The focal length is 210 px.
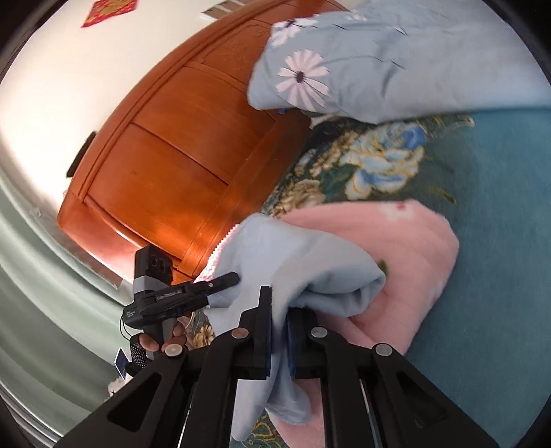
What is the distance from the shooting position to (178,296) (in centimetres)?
23.6

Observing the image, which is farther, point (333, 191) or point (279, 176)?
point (279, 176)

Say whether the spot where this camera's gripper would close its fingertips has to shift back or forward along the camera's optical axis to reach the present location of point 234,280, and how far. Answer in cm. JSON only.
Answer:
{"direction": "forward", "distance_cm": 14.7}

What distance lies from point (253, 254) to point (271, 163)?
17.66 inches

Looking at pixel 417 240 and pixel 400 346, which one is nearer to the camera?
pixel 400 346

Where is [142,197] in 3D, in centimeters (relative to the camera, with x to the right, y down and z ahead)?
(-37.1, -11.3, 50.0)

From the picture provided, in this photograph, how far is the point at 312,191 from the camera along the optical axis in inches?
17.58

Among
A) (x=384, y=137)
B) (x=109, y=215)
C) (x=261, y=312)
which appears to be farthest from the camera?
(x=109, y=215)

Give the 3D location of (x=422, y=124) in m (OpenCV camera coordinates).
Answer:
(0.257, -0.198, 0.262)

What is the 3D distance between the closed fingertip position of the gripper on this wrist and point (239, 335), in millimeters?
53

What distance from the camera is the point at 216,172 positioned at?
1.876ft

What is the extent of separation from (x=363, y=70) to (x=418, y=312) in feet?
1.446

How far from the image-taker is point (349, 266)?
10.7 centimetres

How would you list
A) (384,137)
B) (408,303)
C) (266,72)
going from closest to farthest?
(408,303) < (384,137) < (266,72)

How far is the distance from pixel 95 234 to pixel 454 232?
0.804 meters

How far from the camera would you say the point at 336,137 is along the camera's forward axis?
487mm

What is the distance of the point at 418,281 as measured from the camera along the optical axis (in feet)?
0.395

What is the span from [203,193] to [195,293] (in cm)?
38.9

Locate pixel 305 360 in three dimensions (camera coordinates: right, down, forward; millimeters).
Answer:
(12, 46, 69)

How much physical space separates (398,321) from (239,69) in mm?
744

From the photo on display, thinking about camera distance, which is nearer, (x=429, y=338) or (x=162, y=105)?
(x=429, y=338)

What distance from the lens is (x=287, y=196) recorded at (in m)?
0.535

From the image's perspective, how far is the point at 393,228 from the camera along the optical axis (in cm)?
15.0

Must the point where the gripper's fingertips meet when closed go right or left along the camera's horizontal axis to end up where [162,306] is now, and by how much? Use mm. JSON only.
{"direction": "left", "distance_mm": 142}

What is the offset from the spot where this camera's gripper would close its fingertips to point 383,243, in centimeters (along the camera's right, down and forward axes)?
(8.2, -3.3, 1.8)

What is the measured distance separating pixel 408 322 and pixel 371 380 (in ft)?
0.249

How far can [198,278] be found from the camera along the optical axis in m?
0.558
